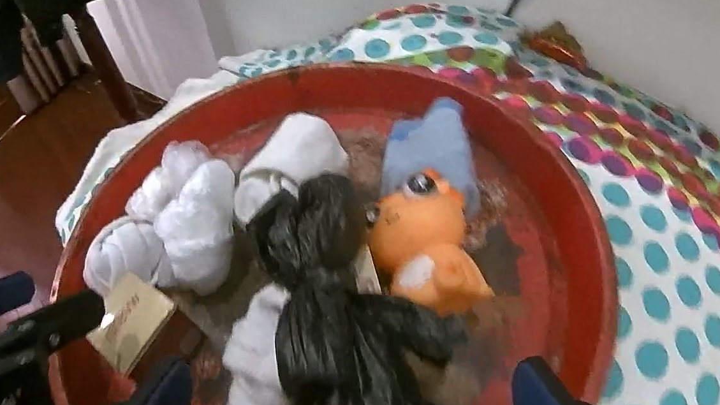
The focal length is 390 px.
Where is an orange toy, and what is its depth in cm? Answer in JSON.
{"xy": [418, 225], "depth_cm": 17.8}
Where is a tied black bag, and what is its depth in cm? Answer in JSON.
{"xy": [344, 343], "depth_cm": 13.9}
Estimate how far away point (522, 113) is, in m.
0.29
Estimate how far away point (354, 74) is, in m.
0.28
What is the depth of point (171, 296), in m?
0.22
